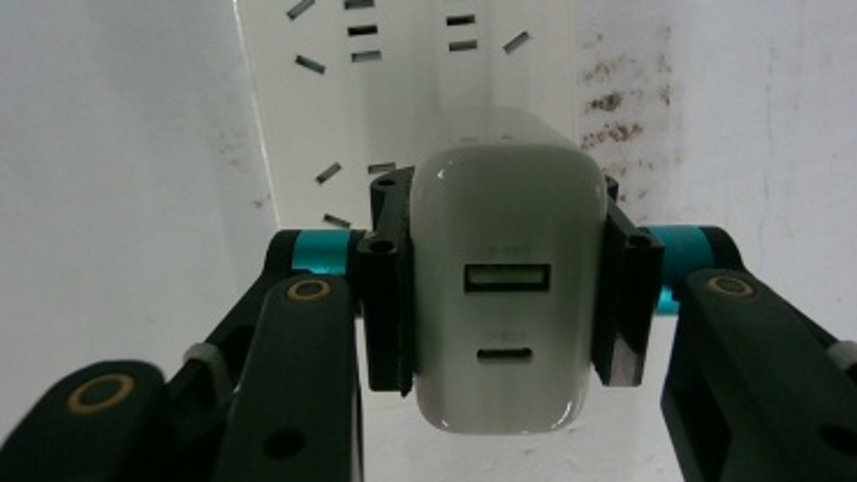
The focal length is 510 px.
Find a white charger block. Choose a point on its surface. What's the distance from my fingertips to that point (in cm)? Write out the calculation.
Where the fingertips would meet: pixel (479, 239), depth ≈ 11.2 cm
White charger block: pixel (510, 191), depth ≈ 8.0 cm
Forward = object depth - fingertip depth = 8.0 - 11.2 = -3.2 cm
Right of the fingertips ≈ 0.3 cm
Down from the fingertips ≈ -1.0 cm
Total distance = √(forward² + right² + down²) = √((-3.2)² + 0.3² + (-1.0)²) = 3.4 cm
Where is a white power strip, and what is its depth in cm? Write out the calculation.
Pixel: (408, 26)
Edge pixels: (255, 81), (573, 76)
Size in pixels = √((573 - 255)² + (81 - 76)²) = 318 px
True size ≈ 8.3 cm
Distance = focal length · true size / size in pixels = 510 · 8.3 / 318 = 13.3 cm
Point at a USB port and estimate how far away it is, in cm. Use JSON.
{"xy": [485, 276], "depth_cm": 8.4}
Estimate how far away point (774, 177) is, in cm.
18.4
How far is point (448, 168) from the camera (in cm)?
7.9
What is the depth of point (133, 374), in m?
0.059
